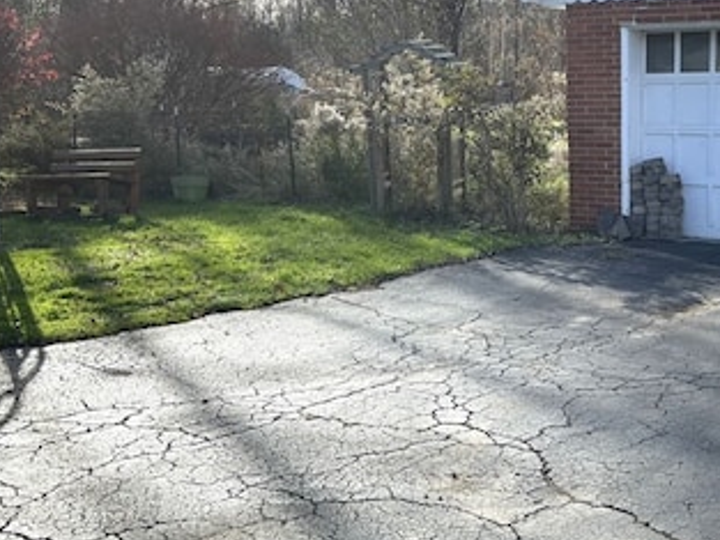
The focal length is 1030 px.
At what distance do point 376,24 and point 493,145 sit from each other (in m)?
15.4

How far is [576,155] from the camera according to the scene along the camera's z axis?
11709 millimetres

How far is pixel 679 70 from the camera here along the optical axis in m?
11.0

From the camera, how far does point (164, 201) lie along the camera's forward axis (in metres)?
15.7

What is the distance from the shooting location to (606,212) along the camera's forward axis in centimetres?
1157

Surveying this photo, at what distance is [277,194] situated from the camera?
15646mm

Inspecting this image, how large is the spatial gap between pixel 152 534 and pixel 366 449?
1197 mm

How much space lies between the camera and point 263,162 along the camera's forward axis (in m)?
16.0

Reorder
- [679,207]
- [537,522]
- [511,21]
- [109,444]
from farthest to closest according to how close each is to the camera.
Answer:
[511,21], [679,207], [109,444], [537,522]

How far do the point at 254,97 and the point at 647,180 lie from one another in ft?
25.9

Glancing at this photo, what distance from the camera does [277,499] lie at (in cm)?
457

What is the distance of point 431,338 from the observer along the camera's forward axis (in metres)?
7.36

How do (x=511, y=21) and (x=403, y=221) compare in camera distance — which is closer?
(x=403, y=221)

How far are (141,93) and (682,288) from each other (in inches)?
379

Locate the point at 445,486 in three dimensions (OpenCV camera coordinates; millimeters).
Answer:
(381, 945, 4621)

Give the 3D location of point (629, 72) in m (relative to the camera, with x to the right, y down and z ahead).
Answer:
(3.00, -2.21, 11.18)

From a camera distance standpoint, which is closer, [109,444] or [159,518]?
[159,518]

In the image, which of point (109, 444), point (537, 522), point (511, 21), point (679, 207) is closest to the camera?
point (537, 522)

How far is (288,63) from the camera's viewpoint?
1068 inches

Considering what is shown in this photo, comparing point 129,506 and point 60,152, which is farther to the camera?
point 60,152

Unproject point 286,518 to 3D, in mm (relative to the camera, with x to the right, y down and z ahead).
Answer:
(-285, 999, 4364)

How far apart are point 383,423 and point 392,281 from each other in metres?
4.06

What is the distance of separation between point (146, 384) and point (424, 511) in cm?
265
